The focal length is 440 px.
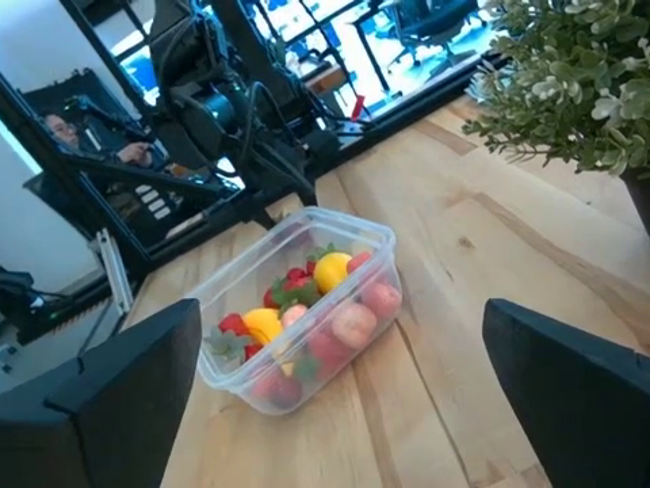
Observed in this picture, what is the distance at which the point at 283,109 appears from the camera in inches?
25.52

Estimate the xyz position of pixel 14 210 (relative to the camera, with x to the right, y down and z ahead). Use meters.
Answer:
(-2.440, -0.260, 3.353)

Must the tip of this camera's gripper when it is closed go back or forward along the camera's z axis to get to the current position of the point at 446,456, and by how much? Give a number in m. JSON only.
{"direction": "forward", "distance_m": 0.130}

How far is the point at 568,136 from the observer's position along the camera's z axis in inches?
8.47

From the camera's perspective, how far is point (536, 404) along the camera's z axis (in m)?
0.089

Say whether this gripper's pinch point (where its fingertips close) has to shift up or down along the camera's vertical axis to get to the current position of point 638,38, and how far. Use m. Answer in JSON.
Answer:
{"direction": "up", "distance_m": 0.107}

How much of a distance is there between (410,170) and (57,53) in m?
3.938

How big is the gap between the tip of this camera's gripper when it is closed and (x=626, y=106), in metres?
0.157

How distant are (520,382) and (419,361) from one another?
21.8 centimetres

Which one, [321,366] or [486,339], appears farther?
[321,366]

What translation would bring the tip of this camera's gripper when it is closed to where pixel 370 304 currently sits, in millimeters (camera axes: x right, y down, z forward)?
(25, 26, 215)

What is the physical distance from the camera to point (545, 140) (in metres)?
0.226

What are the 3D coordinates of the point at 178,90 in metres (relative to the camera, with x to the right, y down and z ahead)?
(-0.140, -0.146, 0.412)

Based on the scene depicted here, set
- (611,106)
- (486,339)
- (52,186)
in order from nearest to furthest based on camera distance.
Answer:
(486,339), (611,106), (52,186)

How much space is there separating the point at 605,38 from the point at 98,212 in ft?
2.306

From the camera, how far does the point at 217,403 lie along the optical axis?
1.235ft

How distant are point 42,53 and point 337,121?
3769 mm

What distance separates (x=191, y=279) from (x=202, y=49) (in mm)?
328

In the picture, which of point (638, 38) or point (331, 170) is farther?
point (331, 170)

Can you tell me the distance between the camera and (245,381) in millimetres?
282

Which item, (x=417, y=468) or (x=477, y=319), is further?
(x=477, y=319)

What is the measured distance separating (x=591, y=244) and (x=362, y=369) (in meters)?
0.185

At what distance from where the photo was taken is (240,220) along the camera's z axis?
74.8 cm

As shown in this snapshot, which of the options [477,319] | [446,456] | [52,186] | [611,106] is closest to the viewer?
[611,106]

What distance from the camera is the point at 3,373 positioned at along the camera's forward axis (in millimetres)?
3235

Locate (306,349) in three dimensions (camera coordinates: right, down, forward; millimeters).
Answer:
(-13, 72, 303)

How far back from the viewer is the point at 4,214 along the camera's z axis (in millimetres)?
3351
